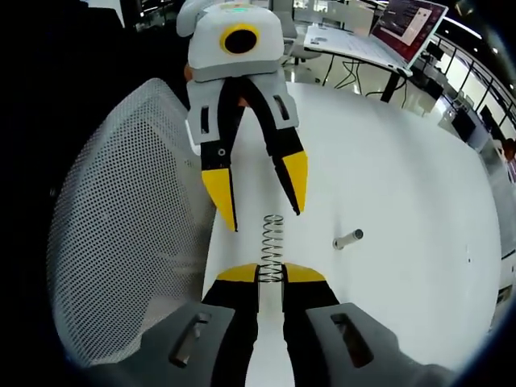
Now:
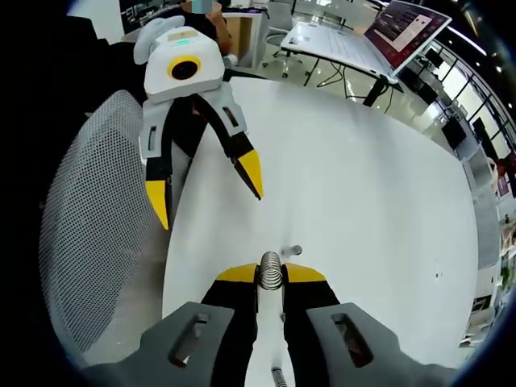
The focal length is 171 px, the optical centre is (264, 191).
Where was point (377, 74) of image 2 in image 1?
[394, 68]
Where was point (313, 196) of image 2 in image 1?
[356, 187]
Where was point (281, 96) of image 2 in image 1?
[308, 96]
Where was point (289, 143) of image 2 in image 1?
[325, 139]
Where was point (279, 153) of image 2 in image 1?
[317, 148]
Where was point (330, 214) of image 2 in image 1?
[373, 203]
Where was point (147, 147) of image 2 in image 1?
[199, 131]
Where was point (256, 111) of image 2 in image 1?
hidden
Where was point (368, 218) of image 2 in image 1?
[406, 205]
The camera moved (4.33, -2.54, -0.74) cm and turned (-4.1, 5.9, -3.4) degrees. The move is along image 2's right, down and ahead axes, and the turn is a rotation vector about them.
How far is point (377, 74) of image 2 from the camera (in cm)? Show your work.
Same point in image 1: (394, 68)
Lens distortion: too large to triangulate
Estimated depth ≈ 23.2 cm
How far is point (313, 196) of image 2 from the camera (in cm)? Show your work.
Same point in image 1: (356, 187)
Lens distortion: too large to triangulate
Estimated depth ≈ 26.9 cm
